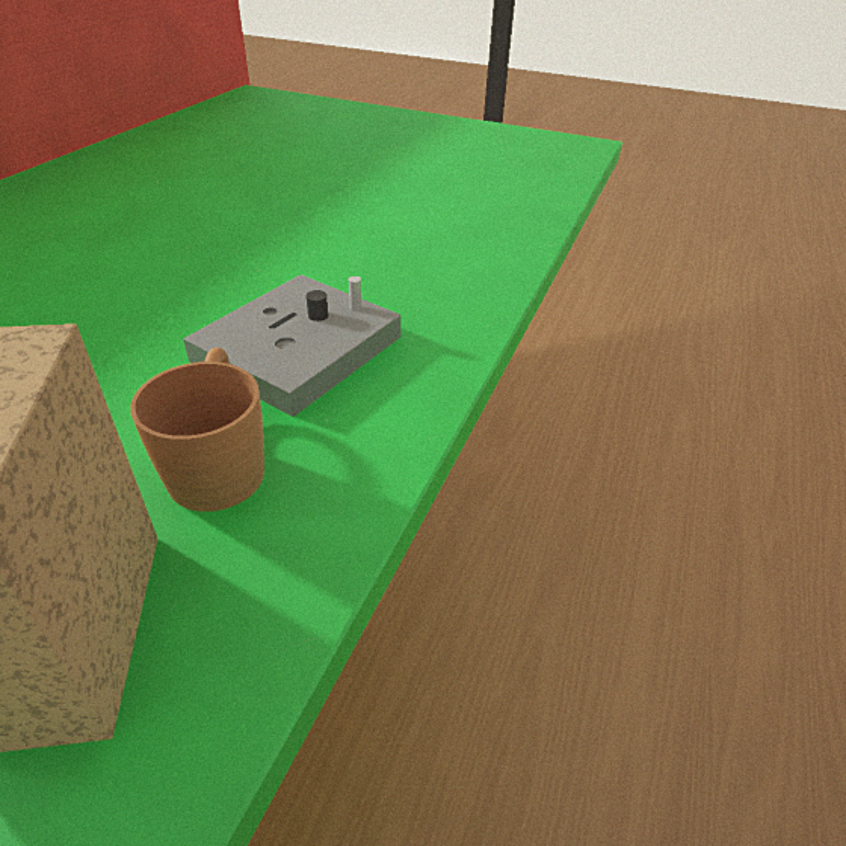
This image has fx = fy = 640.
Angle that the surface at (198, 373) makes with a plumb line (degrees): 2 degrees
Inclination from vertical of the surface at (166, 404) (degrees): 4 degrees
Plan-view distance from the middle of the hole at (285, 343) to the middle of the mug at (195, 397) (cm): 12 cm
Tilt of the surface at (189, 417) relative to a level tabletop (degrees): 85 degrees
